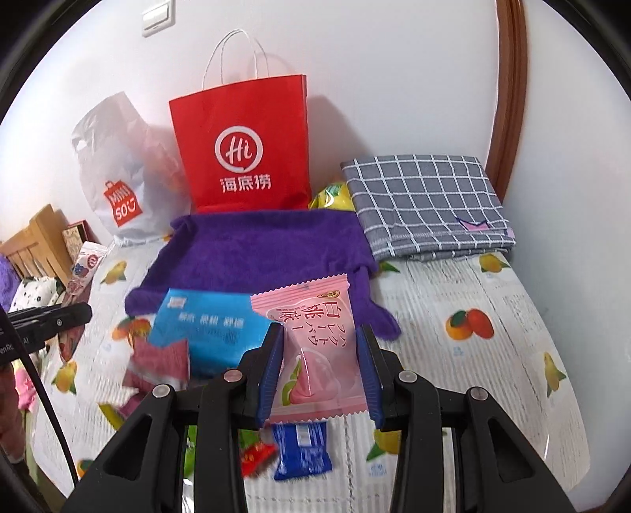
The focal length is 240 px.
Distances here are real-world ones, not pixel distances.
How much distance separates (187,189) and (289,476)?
506 millimetres

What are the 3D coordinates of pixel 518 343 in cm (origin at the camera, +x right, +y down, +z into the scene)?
(28.1, 10.6, 24.7)

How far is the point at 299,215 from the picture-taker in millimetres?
422

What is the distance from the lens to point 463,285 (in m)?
0.335

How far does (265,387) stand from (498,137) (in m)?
0.663

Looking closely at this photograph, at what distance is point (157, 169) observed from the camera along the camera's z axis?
0.353m

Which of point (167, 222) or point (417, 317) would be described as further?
point (167, 222)

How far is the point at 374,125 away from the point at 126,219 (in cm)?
55.2

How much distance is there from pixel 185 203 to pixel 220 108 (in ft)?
0.705

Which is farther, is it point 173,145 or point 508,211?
point 508,211

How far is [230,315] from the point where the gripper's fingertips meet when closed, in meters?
0.139

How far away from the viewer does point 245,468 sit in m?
0.155

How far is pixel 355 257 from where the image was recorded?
0.339m

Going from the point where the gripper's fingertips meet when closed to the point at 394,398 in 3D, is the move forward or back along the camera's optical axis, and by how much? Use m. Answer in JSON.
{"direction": "back", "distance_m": 0.063}

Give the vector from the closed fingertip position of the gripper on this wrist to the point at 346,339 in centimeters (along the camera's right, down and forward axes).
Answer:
(1.1, -0.4, -2.1)

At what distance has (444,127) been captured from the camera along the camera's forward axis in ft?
1.404

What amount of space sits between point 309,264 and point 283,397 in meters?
0.279

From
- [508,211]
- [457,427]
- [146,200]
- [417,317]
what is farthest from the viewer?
[508,211]

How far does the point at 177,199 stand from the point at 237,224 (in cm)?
14.4

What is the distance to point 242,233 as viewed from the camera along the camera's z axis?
1.409 feet

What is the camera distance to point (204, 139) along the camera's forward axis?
0.331 meters

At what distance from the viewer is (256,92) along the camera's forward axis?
11.39 inches

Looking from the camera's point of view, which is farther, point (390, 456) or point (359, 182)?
point (359, 182)

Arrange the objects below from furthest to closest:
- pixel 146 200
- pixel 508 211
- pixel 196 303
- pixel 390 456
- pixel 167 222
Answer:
pixel 508 211, pixel 167 222, pixel 146 200, pixel 196 303, pixel 390 456

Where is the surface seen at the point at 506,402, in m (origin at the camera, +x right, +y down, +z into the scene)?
(0.223, 0.160, 0.193)

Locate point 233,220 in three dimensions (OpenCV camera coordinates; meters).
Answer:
(-0.163, -0.089, 0.429)

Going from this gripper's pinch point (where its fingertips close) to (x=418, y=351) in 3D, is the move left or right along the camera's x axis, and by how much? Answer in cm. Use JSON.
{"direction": "right", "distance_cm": 11.6}
